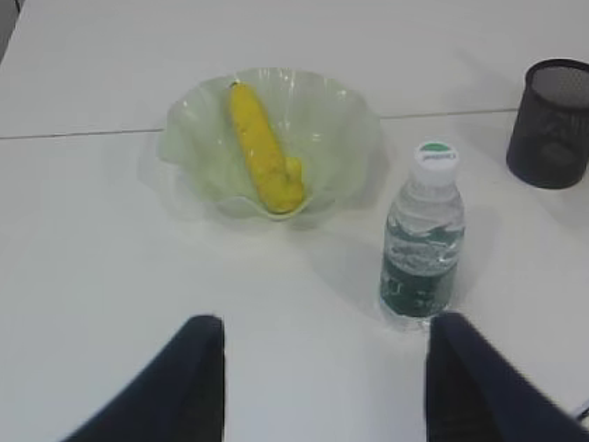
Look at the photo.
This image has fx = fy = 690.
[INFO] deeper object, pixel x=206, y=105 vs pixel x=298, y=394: Pixel x=206, y=105.
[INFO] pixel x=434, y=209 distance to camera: 488 mm.
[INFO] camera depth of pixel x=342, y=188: 665 mm.
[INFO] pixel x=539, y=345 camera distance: 571 mm.
